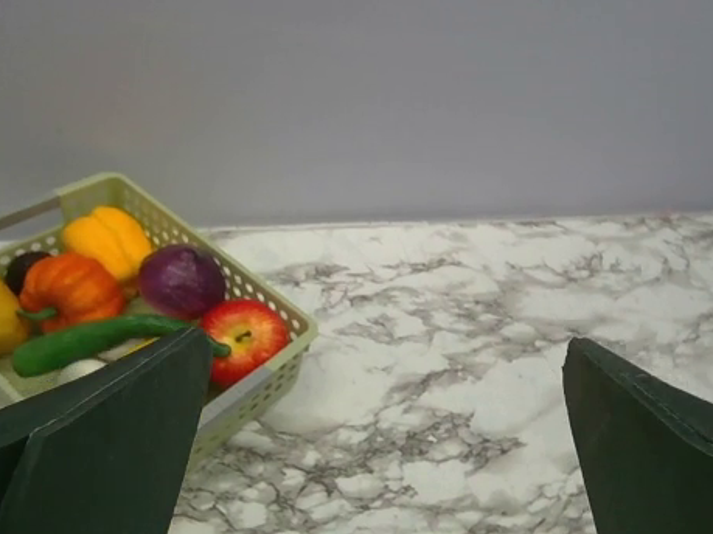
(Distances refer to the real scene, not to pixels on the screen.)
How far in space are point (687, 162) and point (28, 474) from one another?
95.0cm

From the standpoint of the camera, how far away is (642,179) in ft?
2.803

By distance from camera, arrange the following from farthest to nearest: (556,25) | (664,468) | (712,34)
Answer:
(712,34) > (556,25) > (664,468)

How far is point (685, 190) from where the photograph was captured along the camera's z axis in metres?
0.896

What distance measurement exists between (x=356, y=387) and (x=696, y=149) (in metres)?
0.620

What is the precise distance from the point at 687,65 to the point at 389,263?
449mm

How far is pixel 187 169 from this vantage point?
672 millimetres

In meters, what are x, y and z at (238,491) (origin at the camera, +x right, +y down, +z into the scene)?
(-0.095, 0.181, 0.495)

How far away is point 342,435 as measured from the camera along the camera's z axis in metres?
0.545

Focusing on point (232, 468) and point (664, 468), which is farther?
point (232, 468)

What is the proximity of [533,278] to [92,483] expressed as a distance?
0.699 meters

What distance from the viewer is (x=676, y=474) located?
0.269 ft

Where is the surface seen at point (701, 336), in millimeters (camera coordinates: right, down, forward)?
(424, 85, 712)

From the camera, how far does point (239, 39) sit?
0.585m

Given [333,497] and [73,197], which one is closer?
[333,497]

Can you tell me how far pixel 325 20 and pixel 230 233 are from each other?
266 mm

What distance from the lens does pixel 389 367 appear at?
61.1 centimetres

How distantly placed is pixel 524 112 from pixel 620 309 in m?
0.270

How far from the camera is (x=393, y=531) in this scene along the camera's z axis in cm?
48.5

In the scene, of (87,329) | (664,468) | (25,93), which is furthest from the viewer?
(25,93)

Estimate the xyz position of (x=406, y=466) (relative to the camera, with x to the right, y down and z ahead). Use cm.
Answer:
(4.4, 17.6, 53.1)

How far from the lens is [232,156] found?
2.205 feet

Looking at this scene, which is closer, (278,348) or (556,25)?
(278,348)
